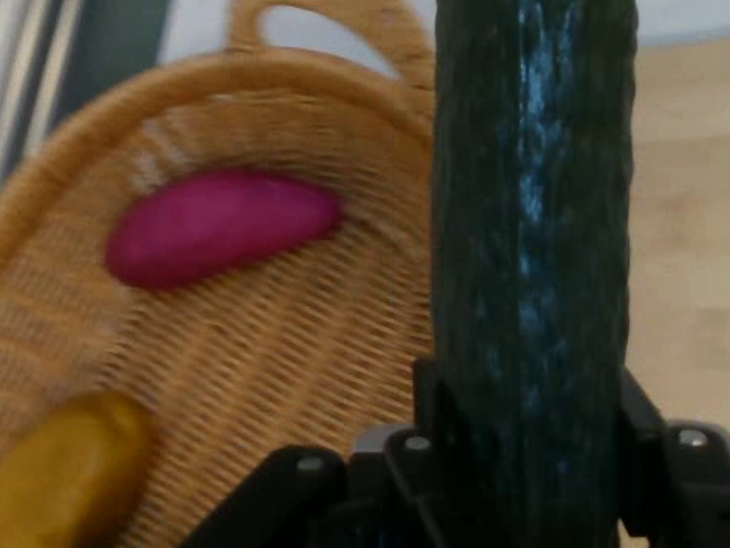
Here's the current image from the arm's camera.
Operator: Is the basket seen at x=233, y=390 or is the cucumber seen at x=532, y=184 the farther one from the camera?
Robot: the basket
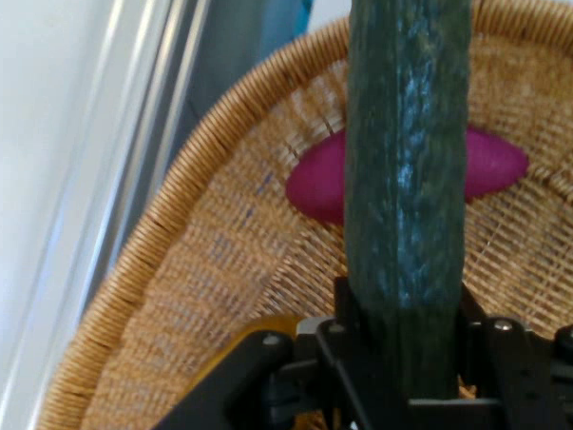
Operator: Is the black linkage seen at x=359, y=383 or is the cucumber seen at x=407, y=172 the farther one from the camera?
Robot: the cucumber
